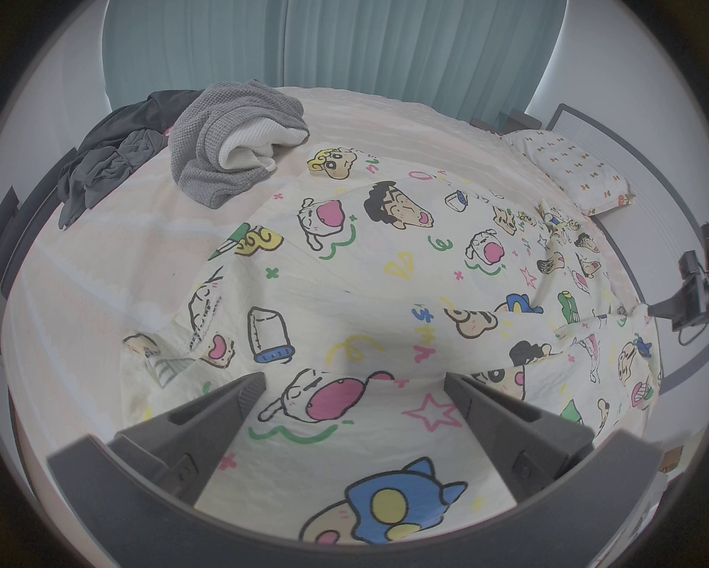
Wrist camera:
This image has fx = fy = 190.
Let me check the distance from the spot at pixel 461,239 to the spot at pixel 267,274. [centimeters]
Approx. 15.0 centimeters

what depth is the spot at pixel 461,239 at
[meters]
Approx. 0.147 meters

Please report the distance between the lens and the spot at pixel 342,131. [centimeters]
Approx. 28.0 centimeters

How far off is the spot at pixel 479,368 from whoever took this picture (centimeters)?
Approx. 8.2 centimeters

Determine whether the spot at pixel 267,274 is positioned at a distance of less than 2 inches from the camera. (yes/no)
No

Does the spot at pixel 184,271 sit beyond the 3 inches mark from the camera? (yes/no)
Yes

